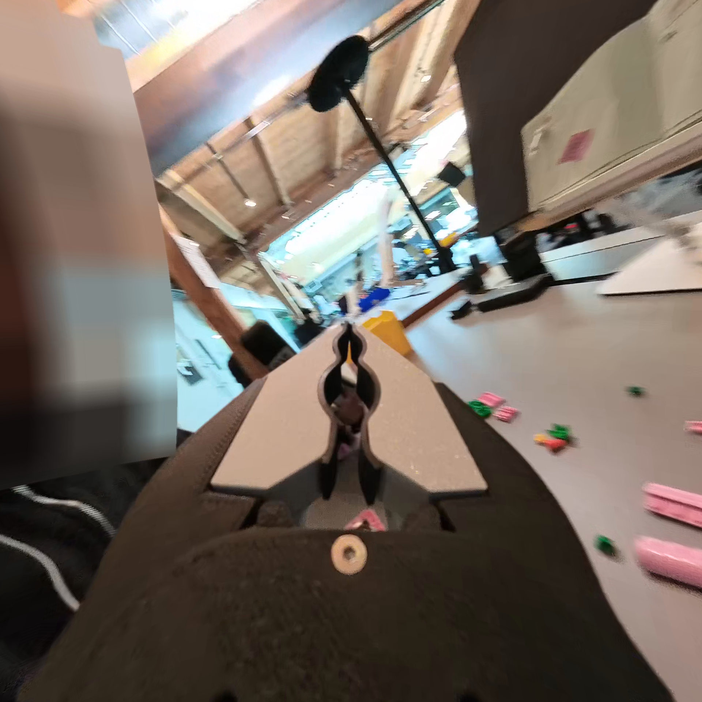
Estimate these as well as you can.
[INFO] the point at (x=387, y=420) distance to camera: 0.081 m
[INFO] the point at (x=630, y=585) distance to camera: 0.140 m
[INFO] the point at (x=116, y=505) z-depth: 0.306 m
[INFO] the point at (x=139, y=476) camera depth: 0.355 m
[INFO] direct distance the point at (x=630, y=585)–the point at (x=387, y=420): 0.165 m
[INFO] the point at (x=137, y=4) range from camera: 1.493 m
